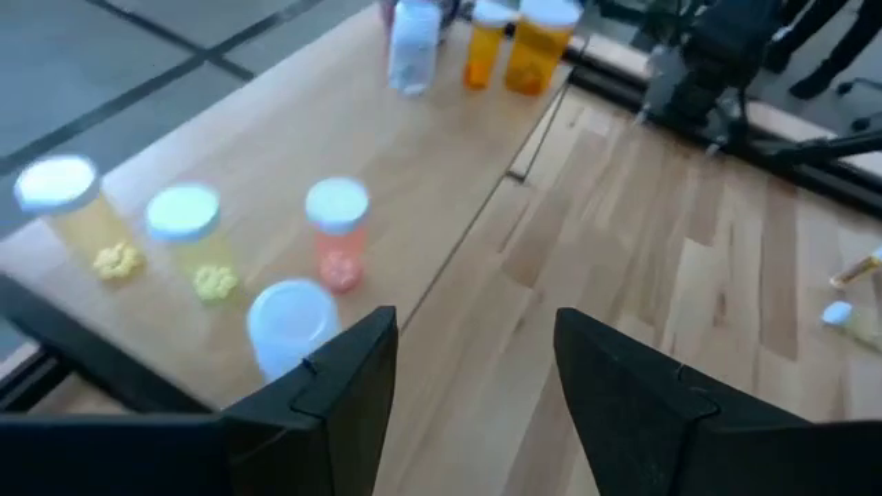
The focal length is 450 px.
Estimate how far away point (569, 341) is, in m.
0.096
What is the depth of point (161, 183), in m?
0.260
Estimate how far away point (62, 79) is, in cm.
176.0
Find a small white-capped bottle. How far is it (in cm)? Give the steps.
Position in the image: (415, 64)
Edges: (390, 44), (436, 50)
Size in pixels = √((436 - 390)² + (50 - 44)²) = 46 px
True size ≈ 3.4 cm
Distance from the camera = focal length · true size / size in pixels = 450 · 3.4 / 46 = 33.3 cm
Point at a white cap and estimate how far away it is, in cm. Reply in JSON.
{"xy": [57, 188], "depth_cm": 17.6}
